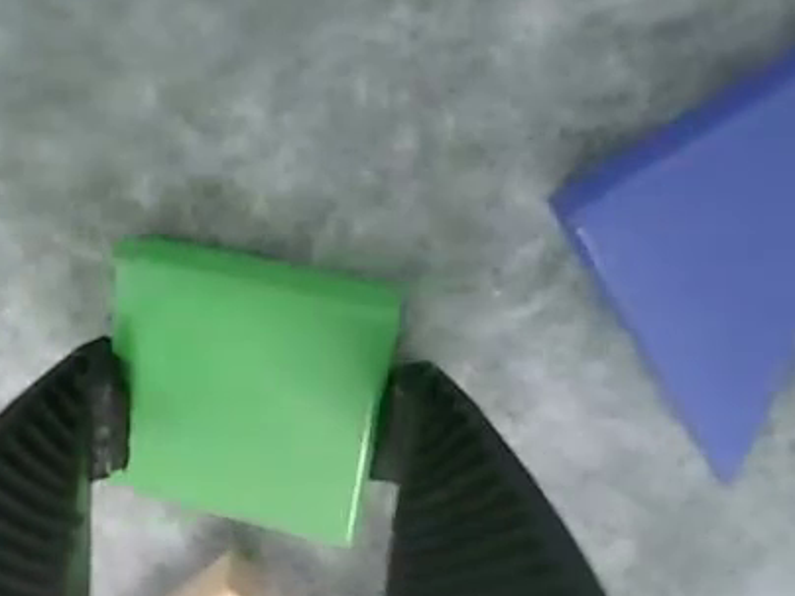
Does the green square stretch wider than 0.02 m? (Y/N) Y
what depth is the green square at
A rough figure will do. 0.11 m
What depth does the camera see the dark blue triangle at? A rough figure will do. 0.10 m
